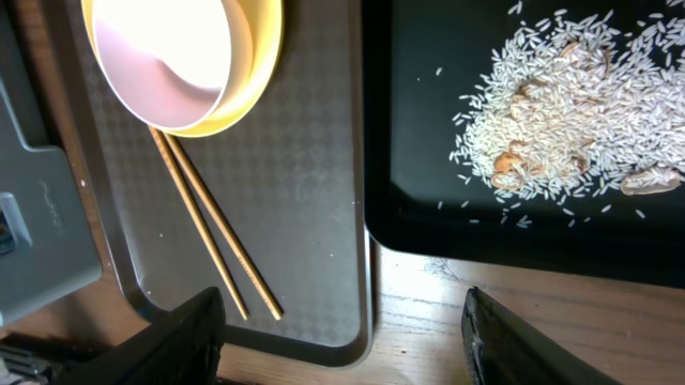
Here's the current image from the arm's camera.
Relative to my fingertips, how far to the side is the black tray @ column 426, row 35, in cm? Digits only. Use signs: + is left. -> -5.6
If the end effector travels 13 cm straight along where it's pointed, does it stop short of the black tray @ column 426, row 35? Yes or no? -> Yes
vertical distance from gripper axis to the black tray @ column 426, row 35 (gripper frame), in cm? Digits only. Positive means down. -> -7.0
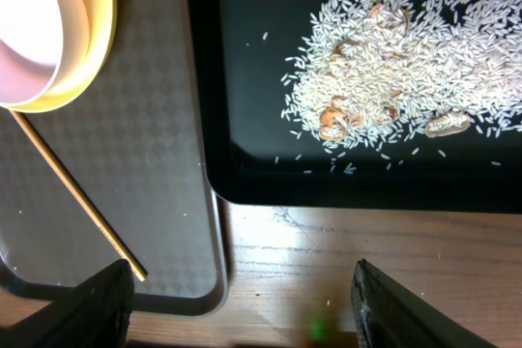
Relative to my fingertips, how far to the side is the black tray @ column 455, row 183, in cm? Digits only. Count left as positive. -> -15.9
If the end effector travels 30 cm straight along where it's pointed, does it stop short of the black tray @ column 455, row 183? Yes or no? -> No
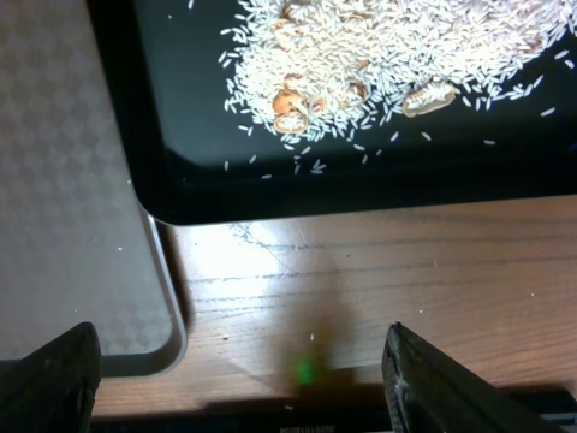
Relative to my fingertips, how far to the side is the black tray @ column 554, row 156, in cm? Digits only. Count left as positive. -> -18.4
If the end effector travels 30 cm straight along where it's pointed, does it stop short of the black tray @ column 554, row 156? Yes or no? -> No
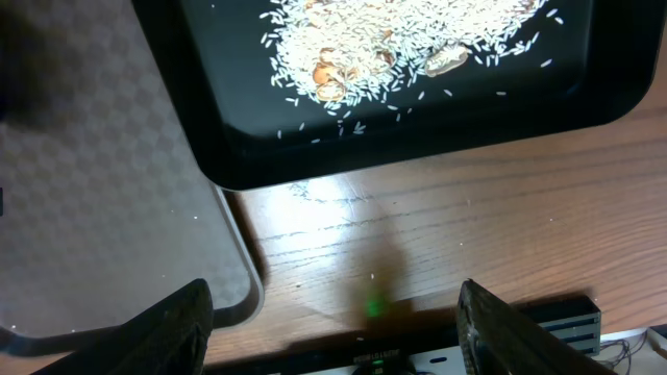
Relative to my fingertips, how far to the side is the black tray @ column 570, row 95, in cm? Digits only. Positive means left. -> -16.3
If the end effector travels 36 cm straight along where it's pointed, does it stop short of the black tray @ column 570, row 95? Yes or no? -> No
